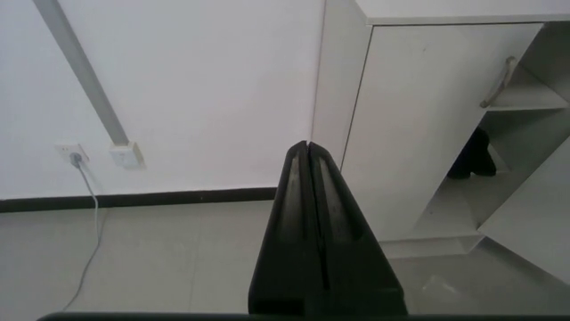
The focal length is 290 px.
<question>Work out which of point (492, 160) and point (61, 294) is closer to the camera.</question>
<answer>point (492, 160)</answer>
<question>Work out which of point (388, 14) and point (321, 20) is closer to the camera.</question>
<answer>point (388, 14)</answer>
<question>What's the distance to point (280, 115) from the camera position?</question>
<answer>83.9 centimeters</answer>
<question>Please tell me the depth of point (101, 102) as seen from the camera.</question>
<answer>76.3 centimeters</answer>
